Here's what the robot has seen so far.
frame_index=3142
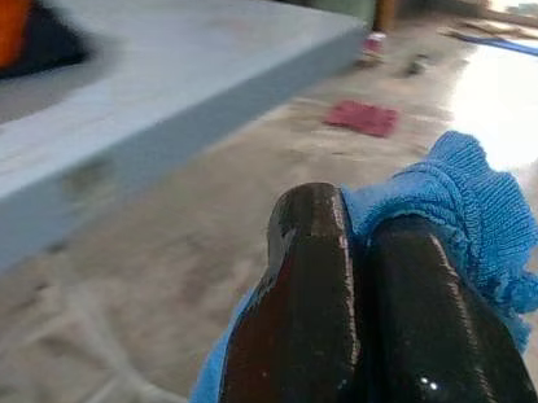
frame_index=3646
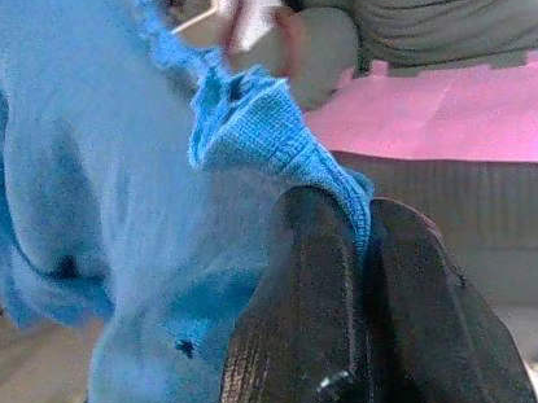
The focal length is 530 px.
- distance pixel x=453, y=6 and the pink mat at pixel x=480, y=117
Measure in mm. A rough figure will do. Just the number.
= 371
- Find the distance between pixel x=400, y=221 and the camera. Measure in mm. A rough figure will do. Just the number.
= 80
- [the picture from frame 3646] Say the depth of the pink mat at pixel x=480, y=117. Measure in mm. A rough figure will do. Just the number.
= 835
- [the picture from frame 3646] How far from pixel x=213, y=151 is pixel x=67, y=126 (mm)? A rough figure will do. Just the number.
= 121
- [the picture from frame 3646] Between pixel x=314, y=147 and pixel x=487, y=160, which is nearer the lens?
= pixel x=314, y=147
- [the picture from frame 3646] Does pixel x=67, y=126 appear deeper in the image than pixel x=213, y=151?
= Yes.
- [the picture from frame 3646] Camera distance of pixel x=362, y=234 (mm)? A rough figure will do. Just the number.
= 81
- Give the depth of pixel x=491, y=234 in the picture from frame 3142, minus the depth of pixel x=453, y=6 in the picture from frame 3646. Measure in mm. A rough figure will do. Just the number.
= -984
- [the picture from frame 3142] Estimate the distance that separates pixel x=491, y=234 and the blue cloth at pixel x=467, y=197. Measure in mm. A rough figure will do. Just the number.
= 8
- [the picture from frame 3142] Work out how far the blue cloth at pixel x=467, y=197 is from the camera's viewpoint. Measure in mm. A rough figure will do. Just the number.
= 93
